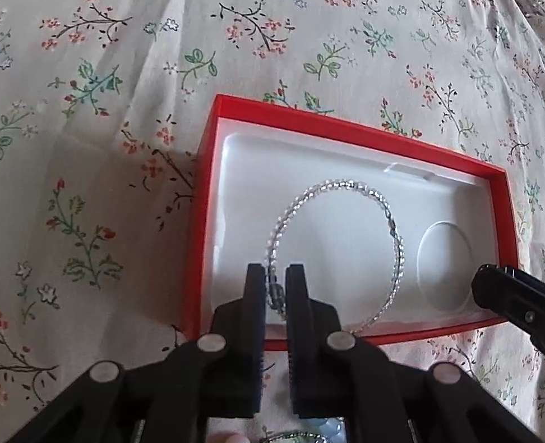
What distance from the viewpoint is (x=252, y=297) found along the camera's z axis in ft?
0.328

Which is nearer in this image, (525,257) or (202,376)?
(202,376)

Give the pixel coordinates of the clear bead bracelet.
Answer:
(392, 229)

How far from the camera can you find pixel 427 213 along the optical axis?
17.1cm

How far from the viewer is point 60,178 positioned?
0.144 m

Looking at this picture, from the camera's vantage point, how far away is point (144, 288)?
0.494 ft

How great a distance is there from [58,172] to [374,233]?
6.08 inches

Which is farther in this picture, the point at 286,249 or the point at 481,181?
the point at 481,181

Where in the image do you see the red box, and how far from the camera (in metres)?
[502, 195], 0.178 metres

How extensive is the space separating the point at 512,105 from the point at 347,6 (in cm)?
20.8

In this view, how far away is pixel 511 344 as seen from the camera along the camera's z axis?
212 mm

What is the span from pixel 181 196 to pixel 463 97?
0.255m

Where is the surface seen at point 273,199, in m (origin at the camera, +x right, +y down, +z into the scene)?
(0.000, -0.009, 0.142)

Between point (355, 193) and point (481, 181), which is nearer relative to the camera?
point (355, 193)

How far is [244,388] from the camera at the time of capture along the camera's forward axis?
7.2 cm

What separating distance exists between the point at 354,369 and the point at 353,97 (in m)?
0.191

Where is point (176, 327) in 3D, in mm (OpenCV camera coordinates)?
(-44, 50, 151)

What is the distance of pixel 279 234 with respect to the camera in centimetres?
13.9

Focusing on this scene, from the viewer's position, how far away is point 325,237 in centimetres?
14.6

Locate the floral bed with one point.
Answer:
(64, 60)
